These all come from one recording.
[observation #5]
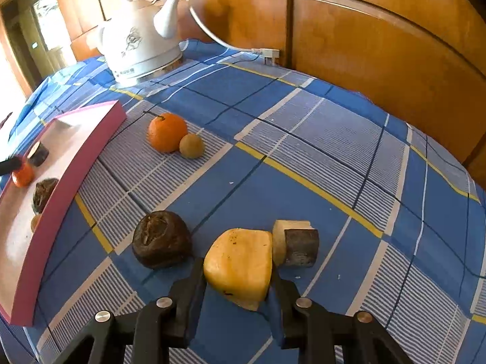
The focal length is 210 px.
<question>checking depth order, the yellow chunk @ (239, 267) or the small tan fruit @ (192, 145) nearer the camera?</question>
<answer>yellow chunk</answer>
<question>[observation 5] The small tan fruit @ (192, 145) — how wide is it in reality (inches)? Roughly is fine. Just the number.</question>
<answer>1</answer>
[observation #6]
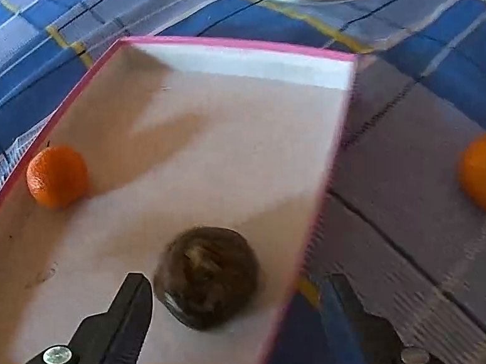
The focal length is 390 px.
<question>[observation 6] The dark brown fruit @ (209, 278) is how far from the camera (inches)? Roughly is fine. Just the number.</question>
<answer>6</answer>
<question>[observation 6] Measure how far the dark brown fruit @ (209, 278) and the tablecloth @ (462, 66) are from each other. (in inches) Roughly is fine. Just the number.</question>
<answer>9</answer>
